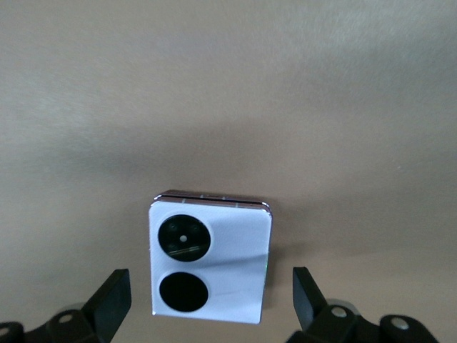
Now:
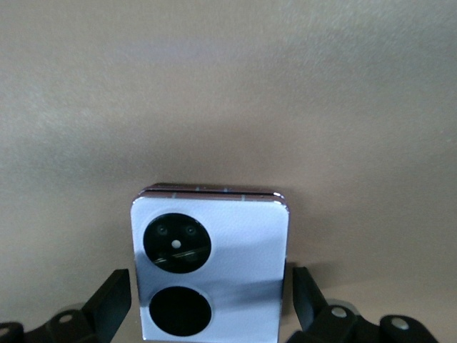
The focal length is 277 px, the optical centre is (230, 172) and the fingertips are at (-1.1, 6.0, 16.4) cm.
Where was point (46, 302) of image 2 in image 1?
[67, 275]
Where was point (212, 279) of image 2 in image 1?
[210, 267]
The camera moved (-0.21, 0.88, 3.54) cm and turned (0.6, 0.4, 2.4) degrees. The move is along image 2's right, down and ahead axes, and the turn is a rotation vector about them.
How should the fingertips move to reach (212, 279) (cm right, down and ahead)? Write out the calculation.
Same point in image 1: (210, 267)
Lens distortion: small
Corrected for the turn = (210, 267) rotated by (-0.6, -0.4, -2.4) degrees = (212, 271)
Parallax in y = 271 - 279 = -8 px, too small to triangulate
Depth by eye ≈ 13.1 cm
Right of the camera = (x - centre x) × depth / focal length = (212 - 230) × 13.1 / 277 = -0.9 cm
Down from the camera = (y - centre y) × depth / focal length = (279 - 172) × 13.1 / 277 = 5.1 cm
Offset = (right, down, depth) - fingertips = (-0.9, 5.1, 13.1) - (-1.1, 6.0, 16.4) = (0.2, -0.9, -3.3) cm
Between the fingers? maybe
